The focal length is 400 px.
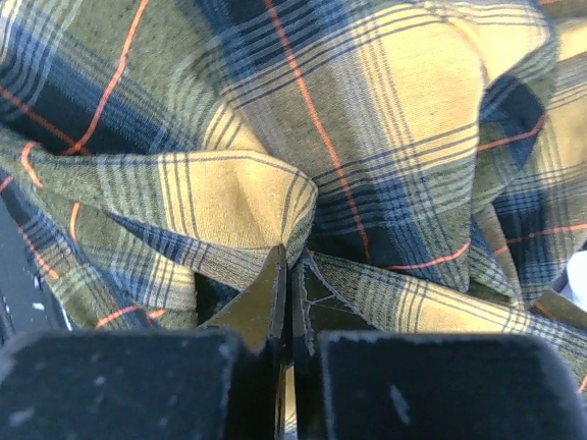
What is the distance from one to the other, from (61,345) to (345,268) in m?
0.13

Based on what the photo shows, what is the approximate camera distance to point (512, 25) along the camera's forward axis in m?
0.14

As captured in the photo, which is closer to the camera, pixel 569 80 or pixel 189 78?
pixel 189 78

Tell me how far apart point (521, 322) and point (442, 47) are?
11.2cm

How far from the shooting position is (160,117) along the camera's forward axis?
13.9 cm

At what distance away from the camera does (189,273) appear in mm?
163

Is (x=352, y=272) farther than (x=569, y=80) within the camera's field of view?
No

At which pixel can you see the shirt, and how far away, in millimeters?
(377,102), 134 millimeters

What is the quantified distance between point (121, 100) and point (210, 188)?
0.05 metres

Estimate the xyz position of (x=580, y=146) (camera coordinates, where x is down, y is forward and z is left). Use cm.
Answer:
(-3.7, 19.8, -14.5)

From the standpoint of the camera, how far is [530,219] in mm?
205

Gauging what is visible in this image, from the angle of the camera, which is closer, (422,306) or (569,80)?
(422,306)

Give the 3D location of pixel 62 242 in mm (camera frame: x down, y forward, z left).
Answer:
(12, 203, 118)

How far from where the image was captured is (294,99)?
0.14m

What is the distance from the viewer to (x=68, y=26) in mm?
135

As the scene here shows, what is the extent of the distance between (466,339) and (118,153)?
0.14 meters

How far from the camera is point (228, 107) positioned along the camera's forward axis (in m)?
0.14

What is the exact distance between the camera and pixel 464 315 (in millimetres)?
154
